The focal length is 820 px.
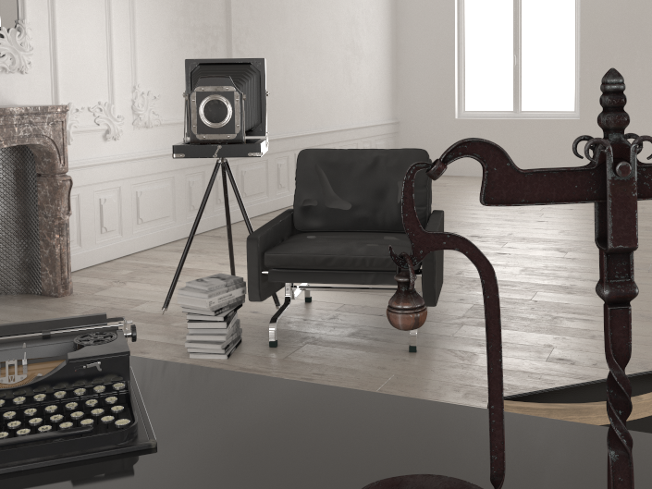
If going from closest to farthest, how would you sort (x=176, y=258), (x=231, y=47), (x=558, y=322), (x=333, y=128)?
(x=558, y=322) < (x=176, y=258) < (x=231, y=47) < (x=333, y=128)

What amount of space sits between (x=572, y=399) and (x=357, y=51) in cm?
930

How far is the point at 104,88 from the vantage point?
6264mm

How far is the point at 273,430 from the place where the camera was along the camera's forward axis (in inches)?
45.9

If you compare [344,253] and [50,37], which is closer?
[344,253]

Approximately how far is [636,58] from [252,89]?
7142 millimetres

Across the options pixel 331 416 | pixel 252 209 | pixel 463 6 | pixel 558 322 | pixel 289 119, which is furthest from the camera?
pixel 463 6

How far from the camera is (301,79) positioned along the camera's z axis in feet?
30.0

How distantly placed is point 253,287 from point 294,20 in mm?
5358

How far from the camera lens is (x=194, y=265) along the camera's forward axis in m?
6.26

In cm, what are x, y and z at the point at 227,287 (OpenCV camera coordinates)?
(-50, 21, 420)

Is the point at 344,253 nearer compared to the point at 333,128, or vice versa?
the point at 344,253

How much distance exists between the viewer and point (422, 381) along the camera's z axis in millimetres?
3810

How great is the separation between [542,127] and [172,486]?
1068 centimetres

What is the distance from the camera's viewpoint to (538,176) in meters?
0.73

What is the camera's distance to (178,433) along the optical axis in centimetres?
116

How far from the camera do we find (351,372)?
3.95 meters

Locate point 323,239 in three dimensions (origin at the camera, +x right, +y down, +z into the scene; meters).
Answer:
(-0.01, -0.03, 4.39)

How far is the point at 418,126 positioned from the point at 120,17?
6243 mm

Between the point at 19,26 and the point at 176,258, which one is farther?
the point at 176,258

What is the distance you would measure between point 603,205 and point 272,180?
802cm

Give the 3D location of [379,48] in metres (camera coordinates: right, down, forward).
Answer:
(0.74, -2.72, 11.16)

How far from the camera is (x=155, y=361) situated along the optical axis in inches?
57.2
